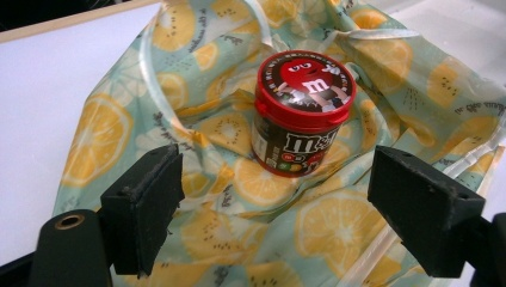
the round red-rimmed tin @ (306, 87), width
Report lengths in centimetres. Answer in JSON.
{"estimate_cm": 5.5}
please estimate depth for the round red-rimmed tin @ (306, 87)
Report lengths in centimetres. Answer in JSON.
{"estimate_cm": 15.9}
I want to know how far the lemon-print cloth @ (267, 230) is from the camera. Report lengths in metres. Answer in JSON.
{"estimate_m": 0.134}
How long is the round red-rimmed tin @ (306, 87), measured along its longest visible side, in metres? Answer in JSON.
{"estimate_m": 0.092}
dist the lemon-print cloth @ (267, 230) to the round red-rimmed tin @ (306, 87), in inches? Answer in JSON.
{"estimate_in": 3.4}
